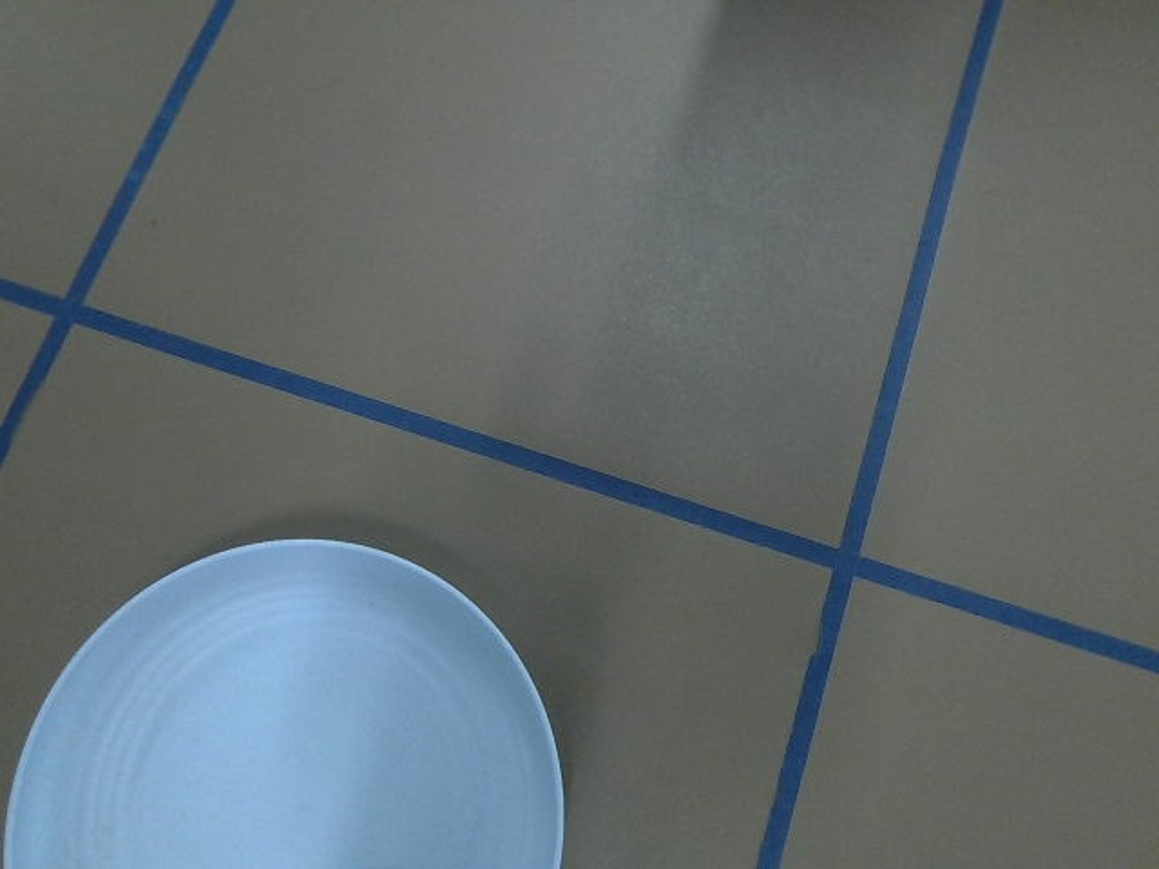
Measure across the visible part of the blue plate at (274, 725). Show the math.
Actual size ~ 20.8 cm
Edges: (44, 704), (540, 704)
Size in pixels = 540 - 44 = 496 px
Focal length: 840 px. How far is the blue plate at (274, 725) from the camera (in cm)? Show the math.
Depth = focal length * actual size / size in pixels = 840 * 20.8 / 496 = 35.2 cm
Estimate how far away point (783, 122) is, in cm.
44.8
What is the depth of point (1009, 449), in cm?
41.0
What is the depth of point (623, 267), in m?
0.428
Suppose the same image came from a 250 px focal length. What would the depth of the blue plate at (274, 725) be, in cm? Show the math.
Depth = focal length * actual size / size in pixels = 250 * 20.8 / 496 = 10.5 cm
